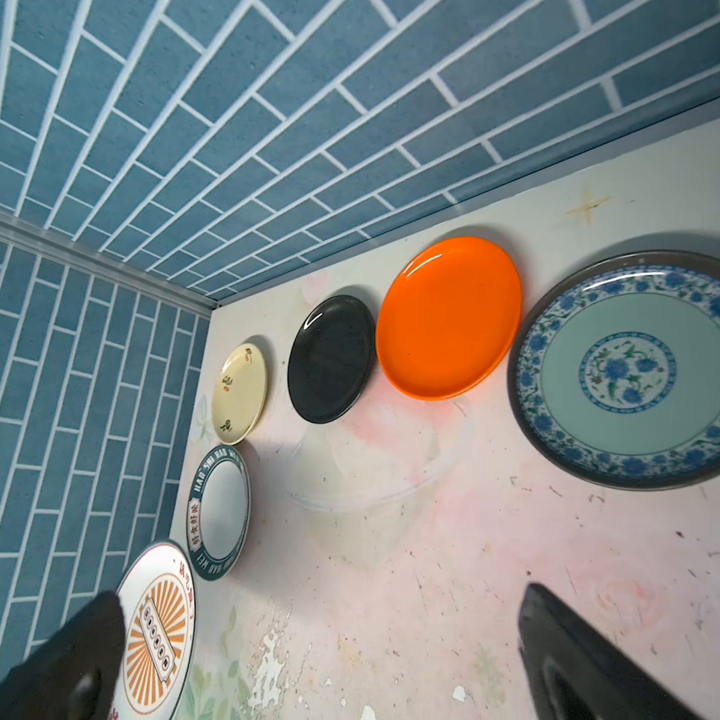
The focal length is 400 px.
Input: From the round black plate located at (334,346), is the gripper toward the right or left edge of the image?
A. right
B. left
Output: B
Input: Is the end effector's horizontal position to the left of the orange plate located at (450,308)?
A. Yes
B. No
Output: A
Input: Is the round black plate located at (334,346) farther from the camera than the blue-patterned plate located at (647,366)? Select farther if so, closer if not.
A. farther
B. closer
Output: A
